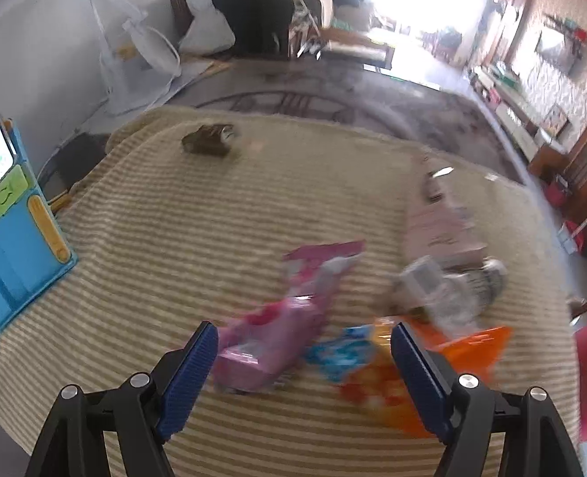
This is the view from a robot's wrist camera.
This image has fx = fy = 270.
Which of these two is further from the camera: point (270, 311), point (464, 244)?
point (464, 244)
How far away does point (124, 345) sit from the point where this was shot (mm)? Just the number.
195
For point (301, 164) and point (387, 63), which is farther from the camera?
point (387, 63)
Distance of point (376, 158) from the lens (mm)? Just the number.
348
